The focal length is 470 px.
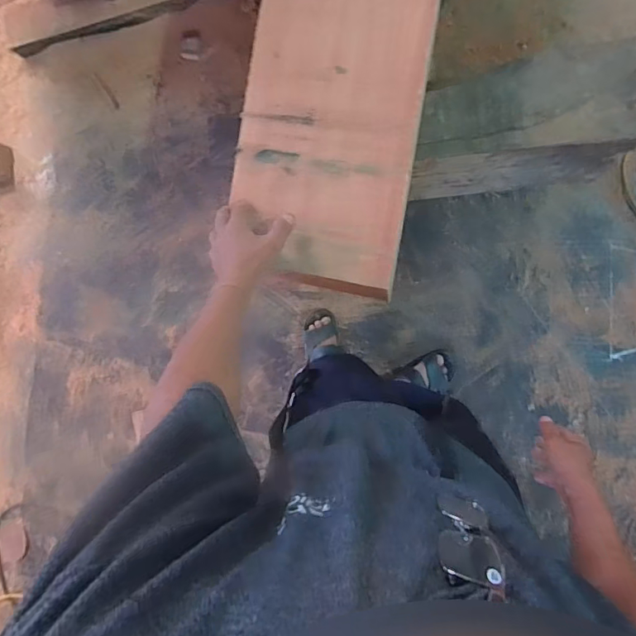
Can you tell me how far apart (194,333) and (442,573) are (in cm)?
32.9

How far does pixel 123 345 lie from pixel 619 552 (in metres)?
1.374

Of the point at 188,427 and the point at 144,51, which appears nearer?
the point at 188,427

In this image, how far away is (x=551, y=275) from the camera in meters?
1.267

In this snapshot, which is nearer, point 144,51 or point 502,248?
point 502,248

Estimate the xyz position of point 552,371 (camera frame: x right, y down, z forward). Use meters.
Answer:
(0.647, 0.144, 1.257)

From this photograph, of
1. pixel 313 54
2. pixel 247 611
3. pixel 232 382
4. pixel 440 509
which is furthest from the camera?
pixel 313 54

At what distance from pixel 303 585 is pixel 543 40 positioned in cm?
151.2

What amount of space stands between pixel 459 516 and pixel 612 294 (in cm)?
118.0

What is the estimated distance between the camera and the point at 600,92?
0.903 meters

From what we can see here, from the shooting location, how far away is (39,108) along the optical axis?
4.913ft

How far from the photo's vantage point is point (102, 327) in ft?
4.881

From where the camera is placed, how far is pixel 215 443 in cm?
35.4

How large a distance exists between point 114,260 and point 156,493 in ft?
4.390

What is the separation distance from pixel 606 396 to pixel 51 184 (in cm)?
175.5

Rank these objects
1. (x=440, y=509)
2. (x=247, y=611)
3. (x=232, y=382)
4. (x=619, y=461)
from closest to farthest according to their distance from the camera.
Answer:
(x=247, y=611)
(x=440, y=509)
(x=232, y=382)
(x=619, y=461)

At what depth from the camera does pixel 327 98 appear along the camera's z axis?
25.59 inches

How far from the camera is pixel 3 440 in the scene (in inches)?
60.92

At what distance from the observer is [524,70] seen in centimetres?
91.5

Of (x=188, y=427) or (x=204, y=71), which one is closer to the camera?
(x=188, y=427)

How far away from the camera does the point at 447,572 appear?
244 millimetres

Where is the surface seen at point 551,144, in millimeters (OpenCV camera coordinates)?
(504, -375, 966)

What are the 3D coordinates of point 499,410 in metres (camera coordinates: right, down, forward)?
(0.508, 0.253, 1.278)
